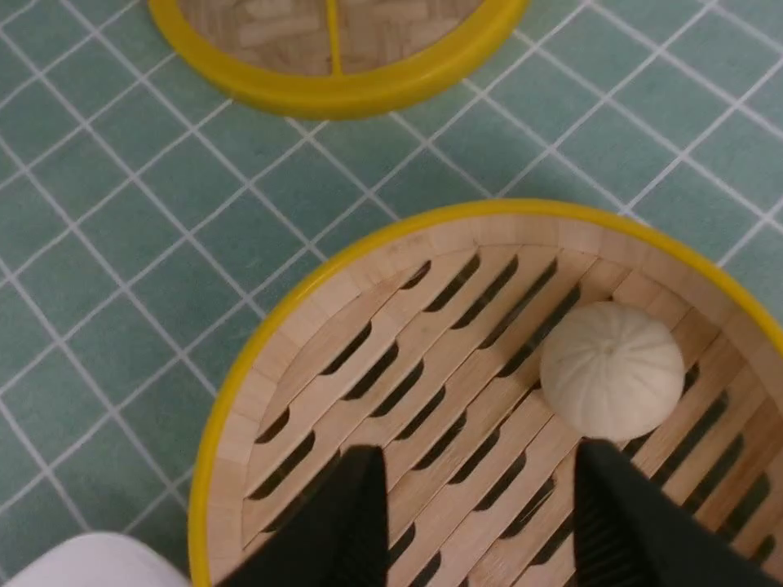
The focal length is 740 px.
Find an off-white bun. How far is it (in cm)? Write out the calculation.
Position in the image: (613, 361)
Edges: (542, 359), (682, 384)
Apparent size = sqrt((682 - 542)**2 + (384 - 359)**2) = 142 px
True size ~ 5.1 cm
Depth = focal length * true size / apparent size = 740 * 5.1 / 142 = 26.6 cm
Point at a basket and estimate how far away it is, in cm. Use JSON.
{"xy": [388, 361], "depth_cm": 31.3}
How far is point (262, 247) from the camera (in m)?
0.37
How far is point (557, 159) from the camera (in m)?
0.37
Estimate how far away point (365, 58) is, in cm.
37.8
